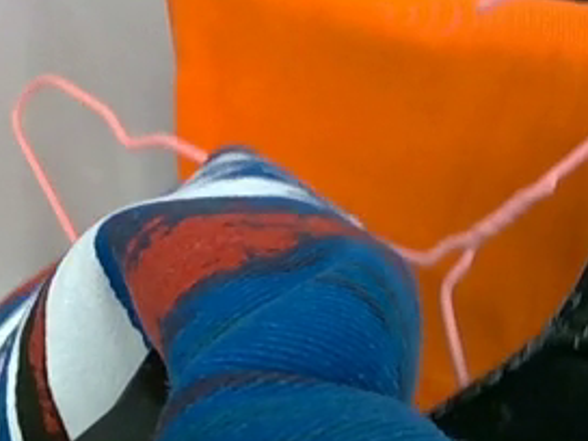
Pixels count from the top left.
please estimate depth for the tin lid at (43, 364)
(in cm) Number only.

not in view

